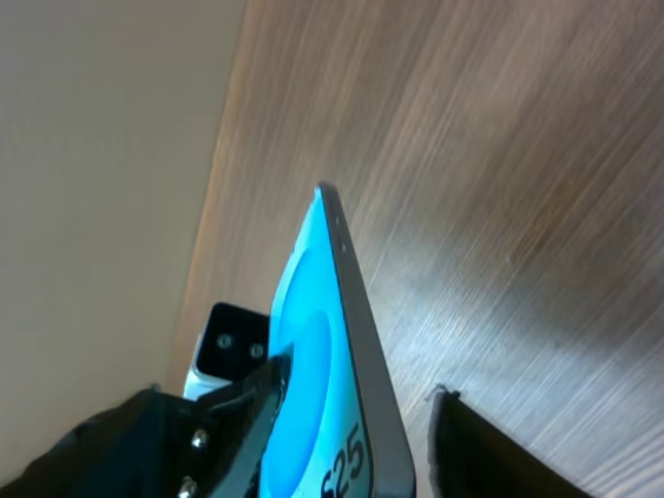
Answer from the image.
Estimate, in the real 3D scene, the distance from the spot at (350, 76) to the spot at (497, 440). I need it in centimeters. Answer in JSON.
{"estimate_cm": 39.4}
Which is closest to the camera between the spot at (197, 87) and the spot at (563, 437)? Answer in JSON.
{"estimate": "spot at (563, 437)"}
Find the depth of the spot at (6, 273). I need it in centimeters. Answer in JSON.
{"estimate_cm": 47.1}
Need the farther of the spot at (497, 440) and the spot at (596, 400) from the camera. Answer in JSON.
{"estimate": "spot at (596, 400)"}
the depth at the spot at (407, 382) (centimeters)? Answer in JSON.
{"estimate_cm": 43.9}
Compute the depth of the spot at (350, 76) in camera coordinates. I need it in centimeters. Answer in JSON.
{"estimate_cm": 41.8}
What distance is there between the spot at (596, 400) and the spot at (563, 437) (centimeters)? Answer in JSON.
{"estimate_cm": 4.2}
